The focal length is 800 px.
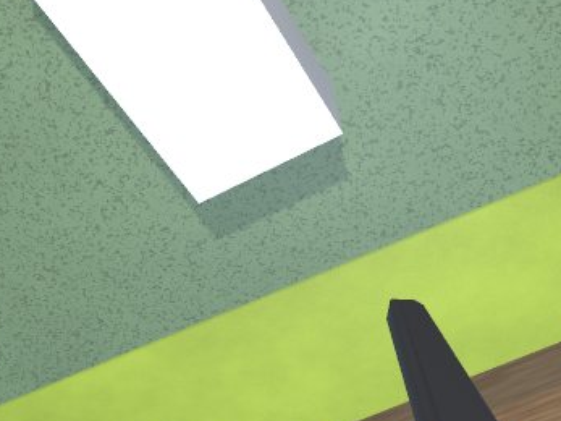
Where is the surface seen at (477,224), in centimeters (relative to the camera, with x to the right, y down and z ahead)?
(7.6, 0.5, 31.8)

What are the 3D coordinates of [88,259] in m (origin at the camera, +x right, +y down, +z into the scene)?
(-0.077, 0.020, 0.313)

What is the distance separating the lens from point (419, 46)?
0.866ft

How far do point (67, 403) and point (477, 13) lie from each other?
0.25 metres

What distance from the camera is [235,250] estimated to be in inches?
12.41

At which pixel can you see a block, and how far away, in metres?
(177, 31), 0.220 metres

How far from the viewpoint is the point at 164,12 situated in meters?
0.22

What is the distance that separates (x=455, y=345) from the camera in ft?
1.19

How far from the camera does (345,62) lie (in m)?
0.27

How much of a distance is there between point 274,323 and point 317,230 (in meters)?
0.06

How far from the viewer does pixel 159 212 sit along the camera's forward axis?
0.30 meters

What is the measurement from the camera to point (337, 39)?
260 millimetres

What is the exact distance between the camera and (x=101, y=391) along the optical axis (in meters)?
0.37
